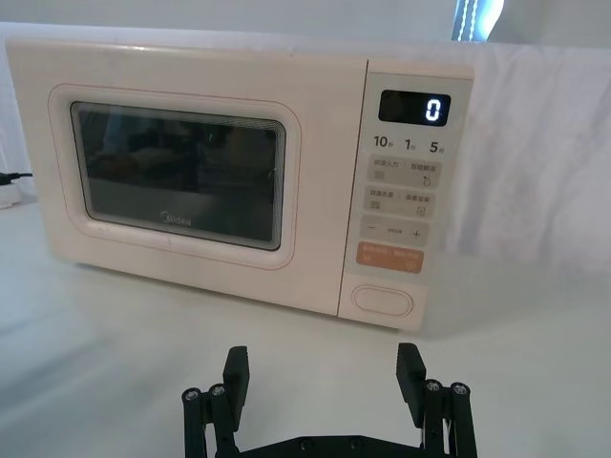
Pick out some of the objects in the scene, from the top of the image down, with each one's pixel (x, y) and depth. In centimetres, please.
- white curtain: [533, 181], 58.1 cm
- white microwave oven: [318, 183], 33.3 cm

